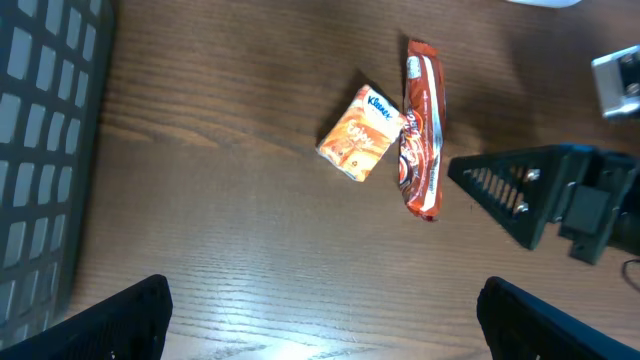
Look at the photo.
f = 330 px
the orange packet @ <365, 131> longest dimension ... 75 mm
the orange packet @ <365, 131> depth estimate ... 290 mm
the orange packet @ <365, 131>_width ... 50 mm
